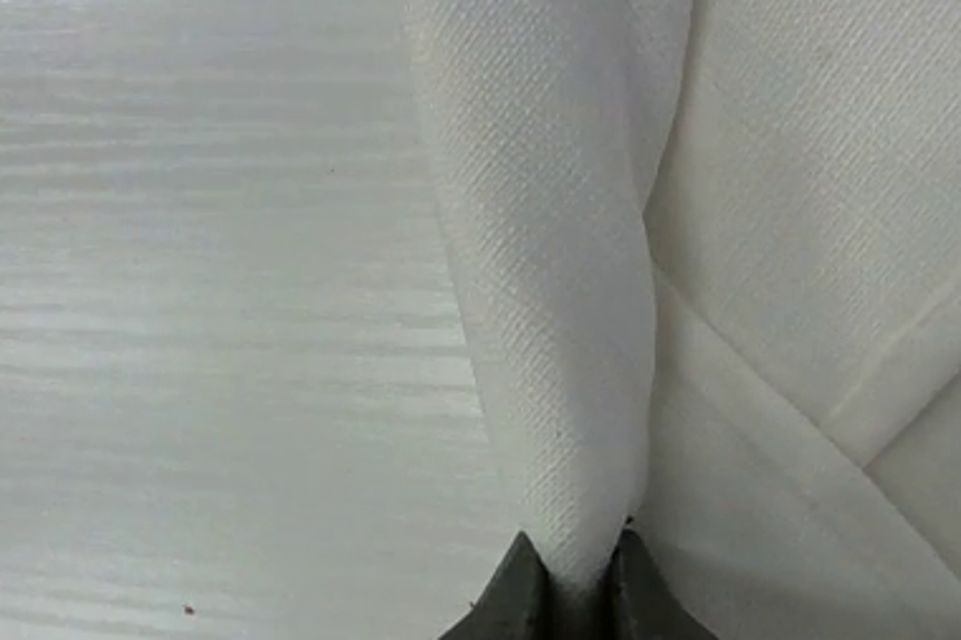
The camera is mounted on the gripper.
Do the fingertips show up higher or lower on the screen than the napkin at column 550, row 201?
lower
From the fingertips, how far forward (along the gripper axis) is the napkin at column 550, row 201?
approx. 30 mm
